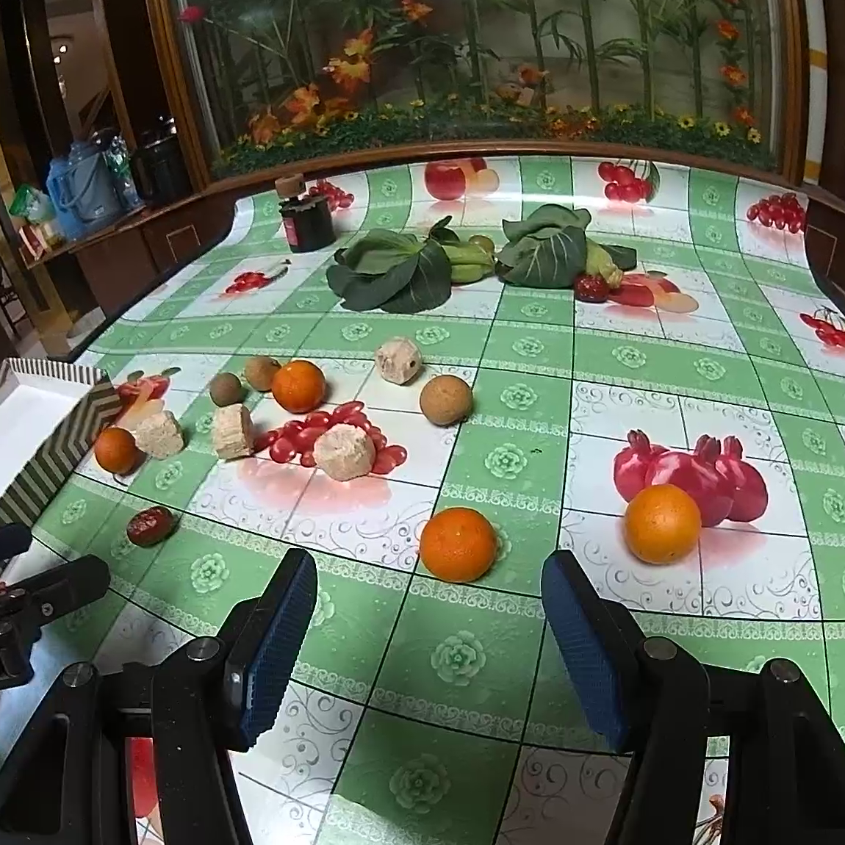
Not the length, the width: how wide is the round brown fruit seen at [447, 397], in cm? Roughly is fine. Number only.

3

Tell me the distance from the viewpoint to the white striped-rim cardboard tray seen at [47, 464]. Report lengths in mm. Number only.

238

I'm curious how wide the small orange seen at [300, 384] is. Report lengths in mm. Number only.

32

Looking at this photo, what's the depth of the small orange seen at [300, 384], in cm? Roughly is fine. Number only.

26

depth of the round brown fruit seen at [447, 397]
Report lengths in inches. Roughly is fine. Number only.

9

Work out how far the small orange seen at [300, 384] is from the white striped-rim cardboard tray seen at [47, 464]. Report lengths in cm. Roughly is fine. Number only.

20

